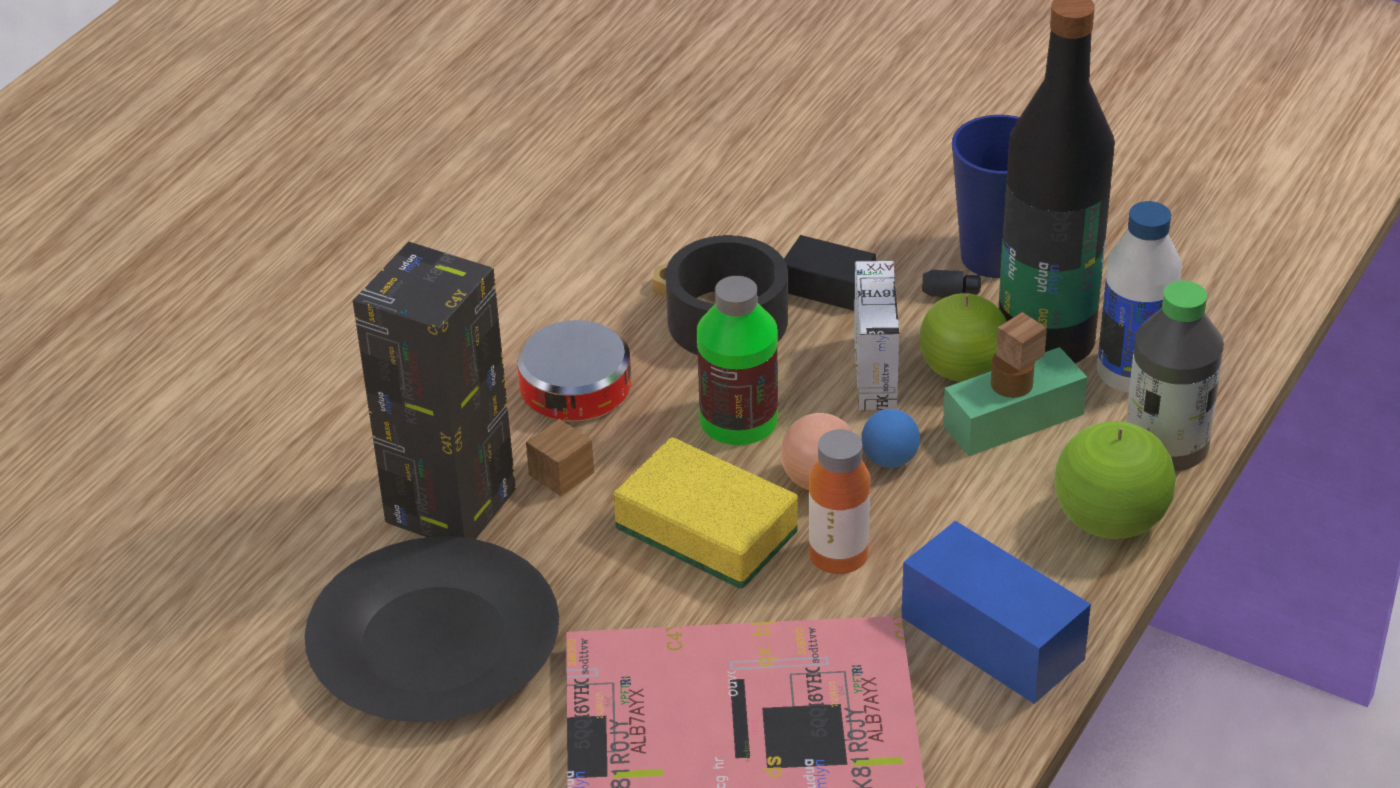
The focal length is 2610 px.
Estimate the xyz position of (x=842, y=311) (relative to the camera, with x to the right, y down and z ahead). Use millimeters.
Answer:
(111, -65, 2041)

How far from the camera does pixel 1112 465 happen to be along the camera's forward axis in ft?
5.892

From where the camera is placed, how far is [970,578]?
1.744 metres

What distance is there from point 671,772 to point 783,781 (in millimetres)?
72

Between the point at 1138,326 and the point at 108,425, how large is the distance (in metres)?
0.772

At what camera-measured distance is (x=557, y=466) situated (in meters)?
1.872

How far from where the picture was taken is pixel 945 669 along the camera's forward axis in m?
1.757

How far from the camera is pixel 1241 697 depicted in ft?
9.551

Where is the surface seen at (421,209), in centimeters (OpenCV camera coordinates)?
(-23.0, -15.2, 215.3)

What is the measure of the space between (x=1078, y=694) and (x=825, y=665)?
169 millimetres

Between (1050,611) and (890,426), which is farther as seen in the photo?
(890,426)

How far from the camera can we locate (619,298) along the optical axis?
2.060 meters

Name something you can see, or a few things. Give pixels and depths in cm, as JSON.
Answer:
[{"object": "cylinder", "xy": [1011, 378], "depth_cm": 189.1}]

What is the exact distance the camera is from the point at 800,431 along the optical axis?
1860 millimetres

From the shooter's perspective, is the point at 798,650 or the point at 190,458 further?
the point at 190,458

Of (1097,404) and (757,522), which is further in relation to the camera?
(1097,404)

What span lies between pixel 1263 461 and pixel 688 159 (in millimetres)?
869

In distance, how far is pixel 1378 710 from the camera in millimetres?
2892
